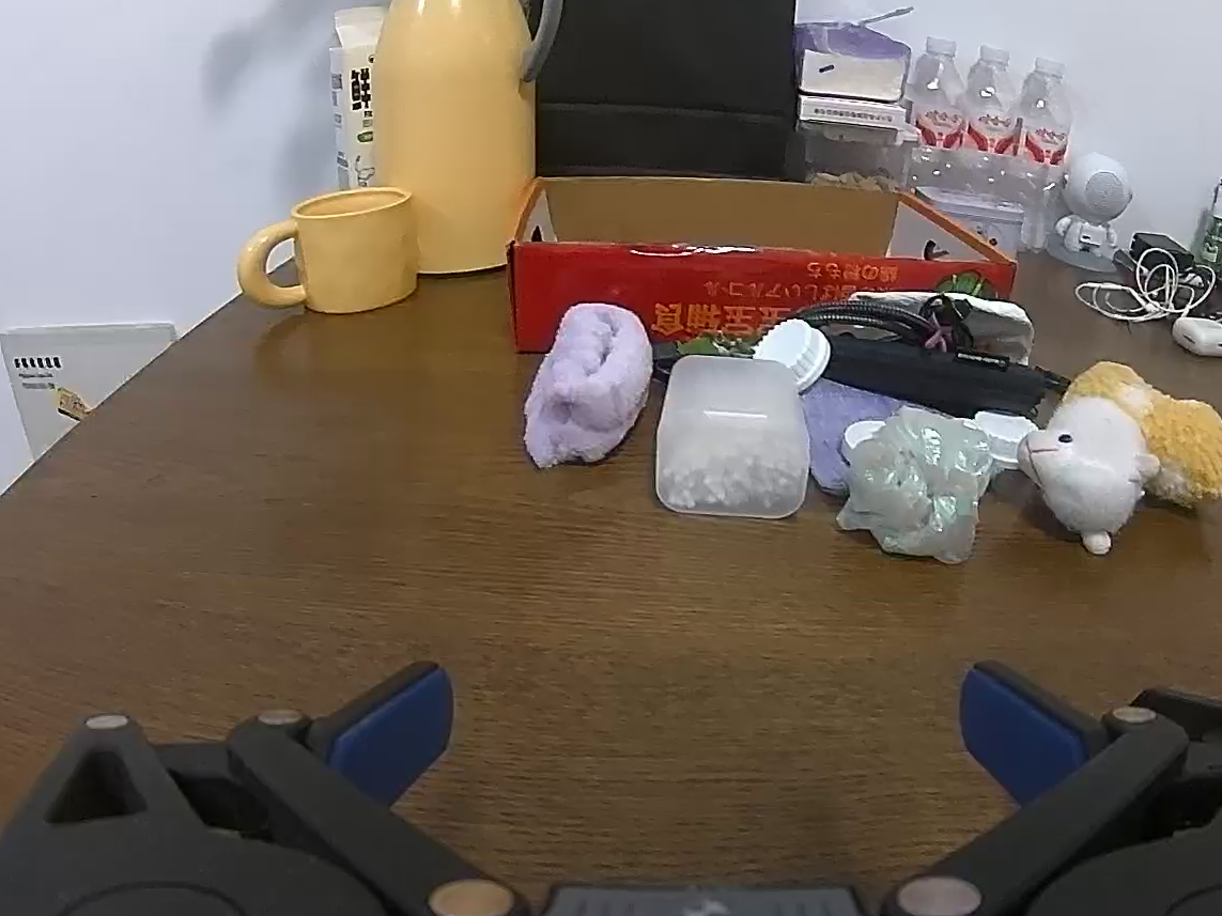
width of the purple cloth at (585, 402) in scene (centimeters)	5.2
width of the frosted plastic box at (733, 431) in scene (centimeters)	6.5
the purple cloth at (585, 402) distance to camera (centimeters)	35.4
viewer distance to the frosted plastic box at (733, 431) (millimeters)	336
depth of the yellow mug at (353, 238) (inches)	20.4
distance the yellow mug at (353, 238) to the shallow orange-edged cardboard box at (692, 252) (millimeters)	253
